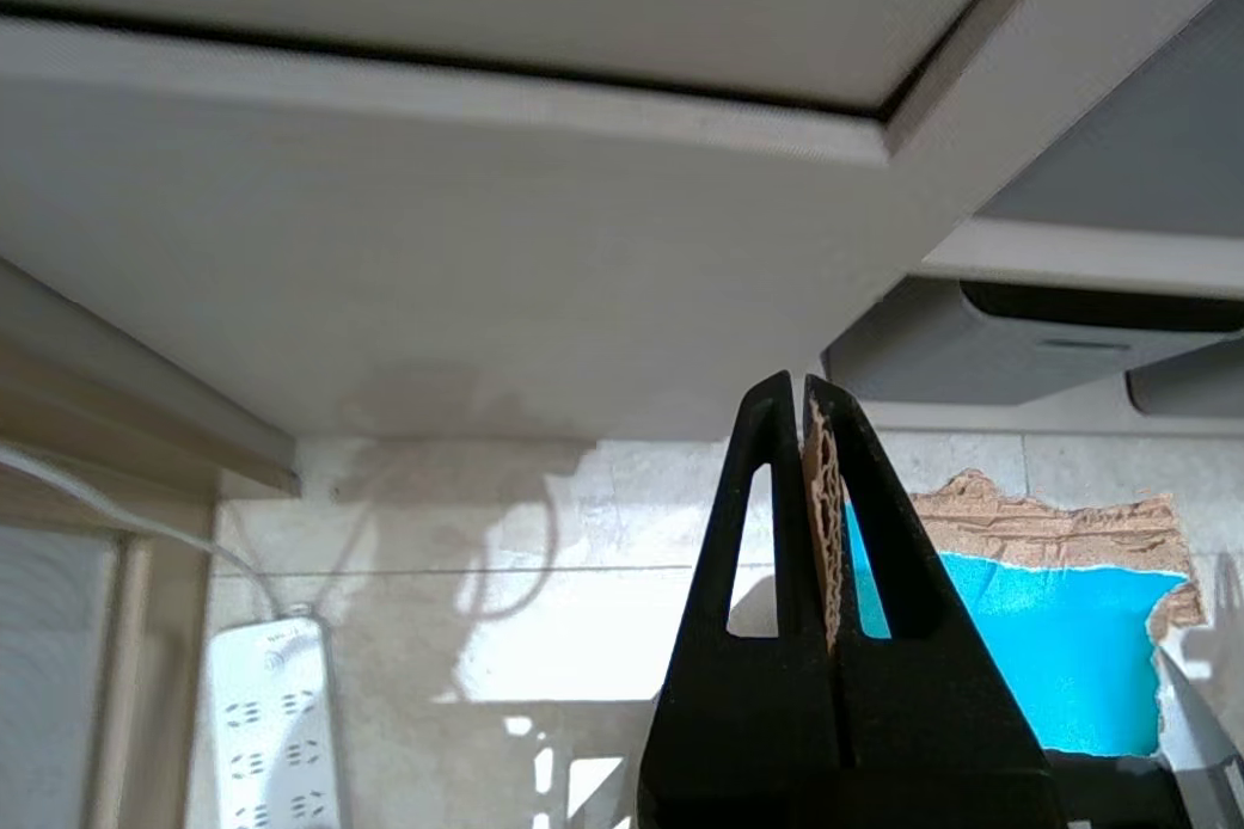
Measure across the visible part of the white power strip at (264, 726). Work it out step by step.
Physical size ~ 10.0 cm
Edge pixels: (211, 730), (332, 721)
Size in the image = sqrt((332 - 211)**2 + (730 - 721)**2) = 121 px
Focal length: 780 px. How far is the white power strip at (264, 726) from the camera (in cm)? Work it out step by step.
Distance = focal length * physical size / size in the image = 780 * 10.0 / 121 = 64.5 cm
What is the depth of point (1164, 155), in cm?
35.9
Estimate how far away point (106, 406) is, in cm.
41.8
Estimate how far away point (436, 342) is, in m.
0.463
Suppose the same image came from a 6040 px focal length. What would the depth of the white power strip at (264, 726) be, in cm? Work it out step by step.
Distance = focal length * physical size / size in the image = 6040 * 10.0 / 121 = 499.2 cm
